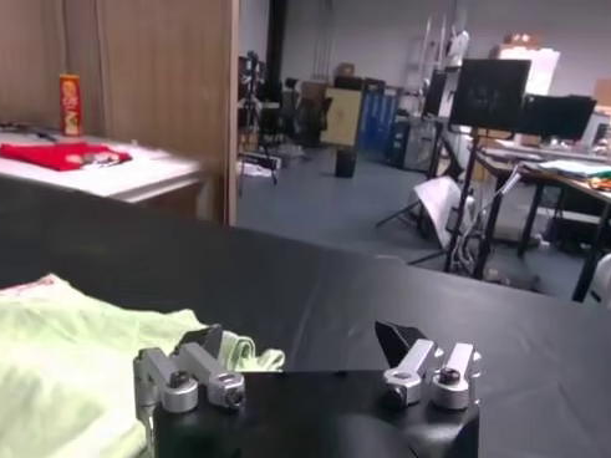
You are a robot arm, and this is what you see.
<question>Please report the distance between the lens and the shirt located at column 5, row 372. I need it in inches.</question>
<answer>10.2 in</answer>
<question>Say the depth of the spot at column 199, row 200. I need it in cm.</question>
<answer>133.8 cm</answer>
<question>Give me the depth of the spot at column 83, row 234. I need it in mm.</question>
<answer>589 mm</answer>
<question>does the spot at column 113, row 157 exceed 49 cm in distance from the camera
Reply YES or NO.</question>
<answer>YES</answer>
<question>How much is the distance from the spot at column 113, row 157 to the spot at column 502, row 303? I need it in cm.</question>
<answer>95.2 cm</answer>
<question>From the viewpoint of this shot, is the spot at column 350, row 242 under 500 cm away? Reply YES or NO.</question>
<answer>YES</answer>
